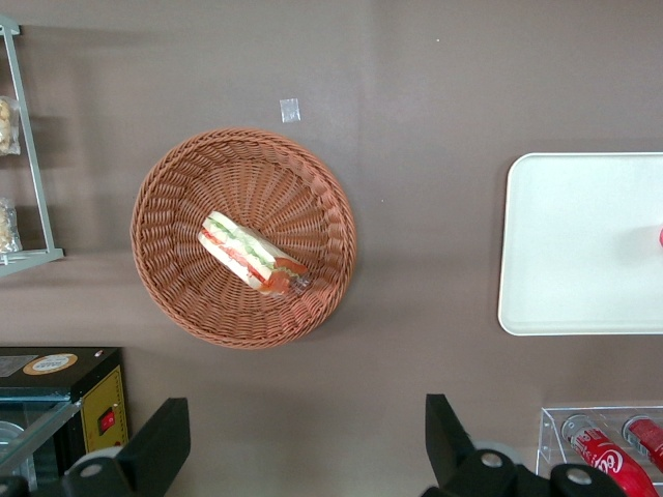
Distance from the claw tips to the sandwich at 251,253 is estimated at 33.6 centimetres.
